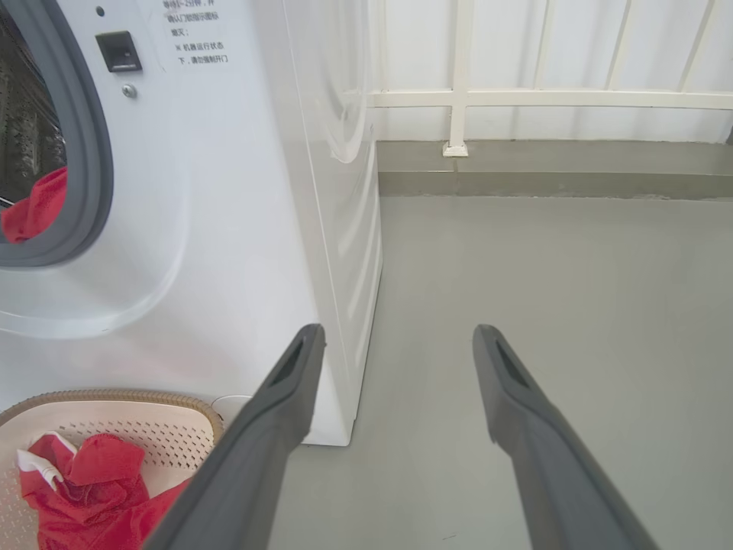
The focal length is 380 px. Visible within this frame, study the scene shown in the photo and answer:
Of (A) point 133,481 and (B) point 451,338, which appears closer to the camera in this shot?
(A) point 133,481

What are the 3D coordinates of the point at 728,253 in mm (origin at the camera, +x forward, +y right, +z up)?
(768, 794, 51)

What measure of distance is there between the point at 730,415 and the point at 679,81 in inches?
37.88

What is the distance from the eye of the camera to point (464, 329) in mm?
653

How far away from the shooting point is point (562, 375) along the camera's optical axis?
0.56 meters

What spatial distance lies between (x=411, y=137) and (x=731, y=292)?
0.91 meters

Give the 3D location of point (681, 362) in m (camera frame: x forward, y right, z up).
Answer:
(0.556, 0.503, -0.138)

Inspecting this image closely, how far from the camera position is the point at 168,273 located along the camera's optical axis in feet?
1.08

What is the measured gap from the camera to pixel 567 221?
919 mm

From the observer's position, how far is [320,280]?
0.33 metres

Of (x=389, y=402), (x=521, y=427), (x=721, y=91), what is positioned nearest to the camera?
(x=521, y=427)

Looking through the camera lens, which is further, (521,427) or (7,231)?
(7,231)

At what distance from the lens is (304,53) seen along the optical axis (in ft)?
0.91

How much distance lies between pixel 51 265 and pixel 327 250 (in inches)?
10.15

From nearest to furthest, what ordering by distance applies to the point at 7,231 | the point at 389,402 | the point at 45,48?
the point at 45,48 → the point at 7,231 → the point at 389,402

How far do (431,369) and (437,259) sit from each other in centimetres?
30.9

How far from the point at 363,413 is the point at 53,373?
38.0cm

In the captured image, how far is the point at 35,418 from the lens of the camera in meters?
0.43

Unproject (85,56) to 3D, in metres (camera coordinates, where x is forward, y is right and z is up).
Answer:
(0.242, -0.173, 0.135)

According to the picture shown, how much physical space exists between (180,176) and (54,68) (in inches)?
3.65

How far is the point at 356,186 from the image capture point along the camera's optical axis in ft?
1.61

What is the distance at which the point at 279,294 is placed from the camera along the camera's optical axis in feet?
1.04

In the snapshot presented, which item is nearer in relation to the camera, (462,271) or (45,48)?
(45,48)
